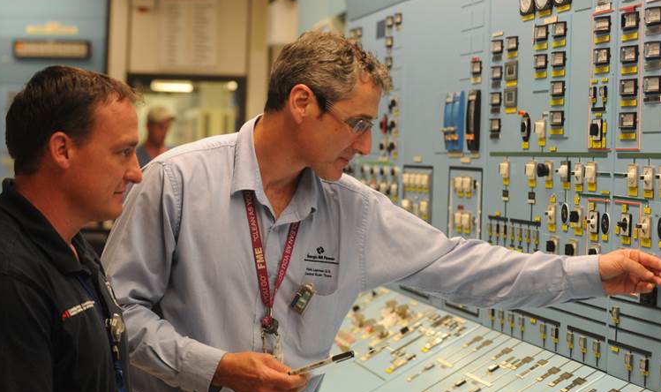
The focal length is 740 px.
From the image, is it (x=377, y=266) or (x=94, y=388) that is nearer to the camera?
(x=94, y=388)

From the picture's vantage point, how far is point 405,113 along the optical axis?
450cm

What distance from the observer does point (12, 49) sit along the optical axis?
27.2 ft

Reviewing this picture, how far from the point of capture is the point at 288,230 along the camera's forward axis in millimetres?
2296

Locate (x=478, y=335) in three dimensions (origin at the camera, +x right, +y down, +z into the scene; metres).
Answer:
(0.74, 0.70, 3.70)

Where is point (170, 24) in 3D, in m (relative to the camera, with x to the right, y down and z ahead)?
(-1.79, -1.93, 8.29)

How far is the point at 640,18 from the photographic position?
277 centimetres

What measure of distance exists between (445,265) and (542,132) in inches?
43.6

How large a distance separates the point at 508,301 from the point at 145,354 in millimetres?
1171

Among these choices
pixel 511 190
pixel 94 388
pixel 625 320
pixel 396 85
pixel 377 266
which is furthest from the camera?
pixel 396 85

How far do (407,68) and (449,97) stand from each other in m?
0.54

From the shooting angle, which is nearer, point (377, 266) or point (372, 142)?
point (377, 266)

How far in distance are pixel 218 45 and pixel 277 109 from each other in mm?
6328

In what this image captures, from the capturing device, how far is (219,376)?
198 centimetres

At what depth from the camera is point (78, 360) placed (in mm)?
1521

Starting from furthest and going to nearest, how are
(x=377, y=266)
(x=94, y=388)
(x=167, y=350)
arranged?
(x=377, y=266), (x=167, y=350), (x=94, y=388)

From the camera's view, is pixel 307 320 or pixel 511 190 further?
pixel 511 190

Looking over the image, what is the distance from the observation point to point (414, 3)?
4.36 m

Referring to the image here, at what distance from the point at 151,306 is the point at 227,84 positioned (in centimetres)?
662

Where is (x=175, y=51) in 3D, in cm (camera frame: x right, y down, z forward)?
(-174, -162, 828)

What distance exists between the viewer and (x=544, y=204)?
10.8 feet

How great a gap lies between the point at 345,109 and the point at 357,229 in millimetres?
441

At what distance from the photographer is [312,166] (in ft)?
7.29
